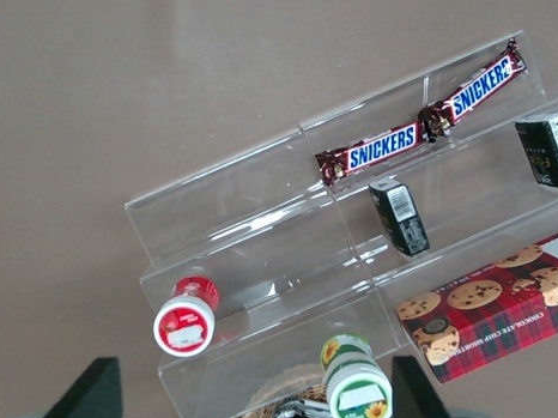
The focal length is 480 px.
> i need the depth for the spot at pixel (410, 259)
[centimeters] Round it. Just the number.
46
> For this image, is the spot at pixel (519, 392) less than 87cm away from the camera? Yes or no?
Yes.
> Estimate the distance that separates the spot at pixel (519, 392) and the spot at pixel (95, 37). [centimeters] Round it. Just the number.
70
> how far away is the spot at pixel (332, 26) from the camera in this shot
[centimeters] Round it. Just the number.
56
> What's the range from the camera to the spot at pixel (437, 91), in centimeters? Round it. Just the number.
58
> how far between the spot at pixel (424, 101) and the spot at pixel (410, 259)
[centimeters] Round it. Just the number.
22
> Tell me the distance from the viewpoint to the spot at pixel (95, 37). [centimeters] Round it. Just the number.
56
